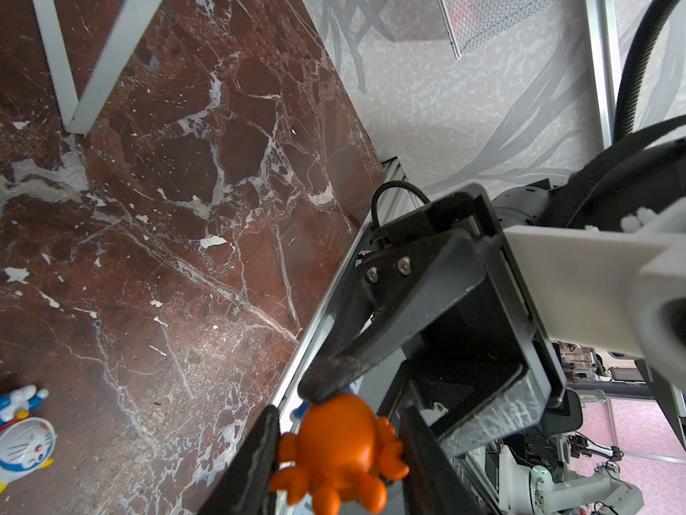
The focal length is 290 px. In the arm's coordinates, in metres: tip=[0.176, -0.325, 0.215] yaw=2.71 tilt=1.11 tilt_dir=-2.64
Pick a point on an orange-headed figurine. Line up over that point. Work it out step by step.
Orange-headed figurine: pixel (339, 445)
Where the gripper would land: (339, 423)
Offset right in the image ≈ -0.010 m
Offset up in the image ≈ -0.003 m
Image right, in the arm's axes = (cos(yaw), sin(yaw)) = (cos(2.71), sin(2.71)) = (-0.908, 0.418)
Image up, in the arm's axes = (-sin(yaw), cos(yaw)) = (-0.418, -0.908)
Move = offset right * image right + offset up * image up = -0.010 * (-0.908, 0.418) + (-0.003) * (-0.418, -0.908) = (0.010, -0.001) m
New position = tip + move = (0.176, -0.325) + (0.010, -0.001) = (0.186, -0.326) m
Distance to move = sqrt(0.010^2 + (-0.001)^2) = 0.010 m
Lined up already (within 0.02 m)? 0.010 < 0.02, so yes
